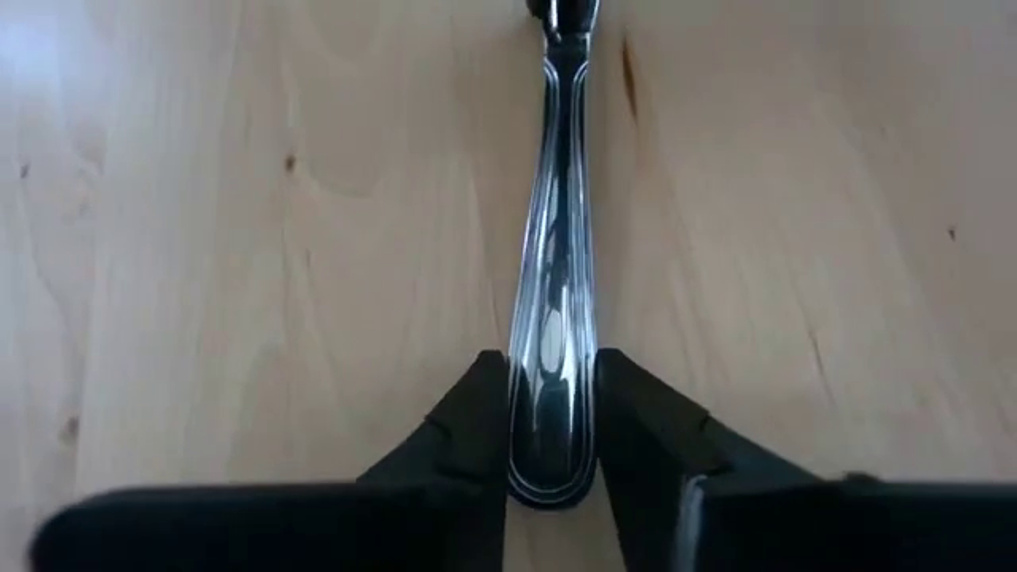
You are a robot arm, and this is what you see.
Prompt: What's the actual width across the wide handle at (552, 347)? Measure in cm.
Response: 1.3 centimetres

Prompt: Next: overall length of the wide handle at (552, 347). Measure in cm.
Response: 8.9 centimetres

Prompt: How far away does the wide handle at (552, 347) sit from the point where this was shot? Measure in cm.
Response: 9.2 centimetres

